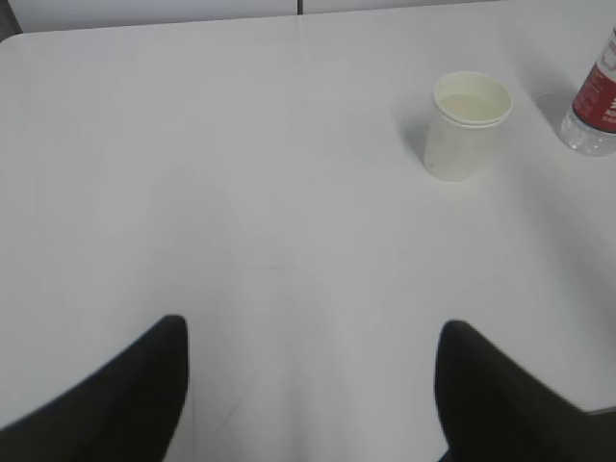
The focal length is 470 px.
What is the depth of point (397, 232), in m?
0.416
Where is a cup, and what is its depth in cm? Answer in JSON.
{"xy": [474, 103], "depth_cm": 40.6}
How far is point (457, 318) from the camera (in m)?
0.364
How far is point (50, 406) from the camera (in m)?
0.078
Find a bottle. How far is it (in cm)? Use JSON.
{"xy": [589, 124], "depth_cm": 44.7}
